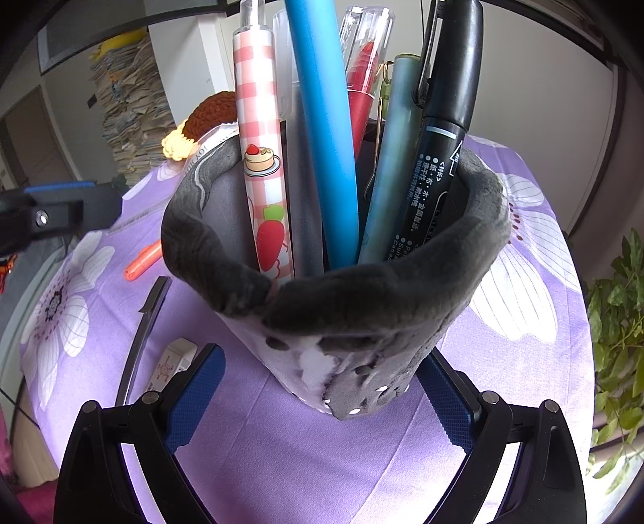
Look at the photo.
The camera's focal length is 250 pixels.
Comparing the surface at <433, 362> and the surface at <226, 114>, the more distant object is the surface at <226, 114>.
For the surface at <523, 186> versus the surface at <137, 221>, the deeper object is the surface at <137, 221>.
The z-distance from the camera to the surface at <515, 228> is 6.6 inches.
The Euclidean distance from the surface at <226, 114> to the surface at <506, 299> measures 14.9 inches.
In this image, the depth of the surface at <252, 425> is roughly 4.0 inches.
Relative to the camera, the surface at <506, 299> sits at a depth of 5.1 inches.
